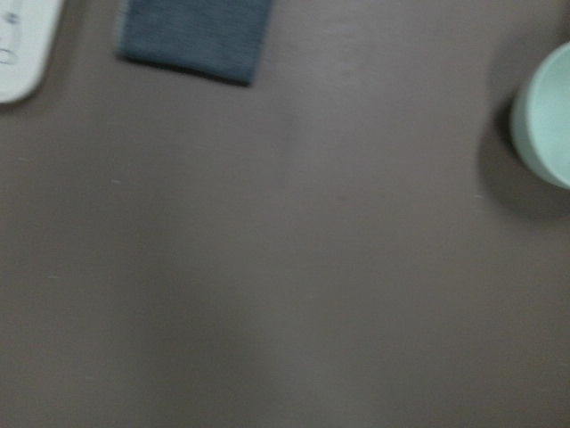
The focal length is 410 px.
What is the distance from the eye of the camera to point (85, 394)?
0.355 meters

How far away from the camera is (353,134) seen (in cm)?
38.1

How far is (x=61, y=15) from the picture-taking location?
36.1cm

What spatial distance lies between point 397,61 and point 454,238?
174 millimetres

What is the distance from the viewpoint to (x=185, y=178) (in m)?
0.366

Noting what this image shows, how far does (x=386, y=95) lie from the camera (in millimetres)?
385

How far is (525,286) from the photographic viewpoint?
392 millimetres

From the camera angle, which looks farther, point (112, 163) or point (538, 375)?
point (538, 375)

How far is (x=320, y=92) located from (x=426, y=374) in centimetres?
27.8

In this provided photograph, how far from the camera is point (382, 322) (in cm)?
37.9

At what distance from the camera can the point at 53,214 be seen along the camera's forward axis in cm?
35.5

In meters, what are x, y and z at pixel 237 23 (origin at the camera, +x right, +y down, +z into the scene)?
(-0.044, -0.169, 0.368)

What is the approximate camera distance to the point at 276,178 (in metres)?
0.373

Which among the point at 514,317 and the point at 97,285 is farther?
the point at 514,317

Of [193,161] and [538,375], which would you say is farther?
[538,375]

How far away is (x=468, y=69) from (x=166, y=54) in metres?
0.281

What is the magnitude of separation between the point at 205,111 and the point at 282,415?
28.1 centimetres

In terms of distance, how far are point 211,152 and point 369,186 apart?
0.147 meters

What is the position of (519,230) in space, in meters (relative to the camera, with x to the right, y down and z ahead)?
(0.223, 0.017, 0.394)

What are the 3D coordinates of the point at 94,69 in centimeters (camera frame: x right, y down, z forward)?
(-16.8, -12.5, 36.1)

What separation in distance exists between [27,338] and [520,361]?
1.467 feet
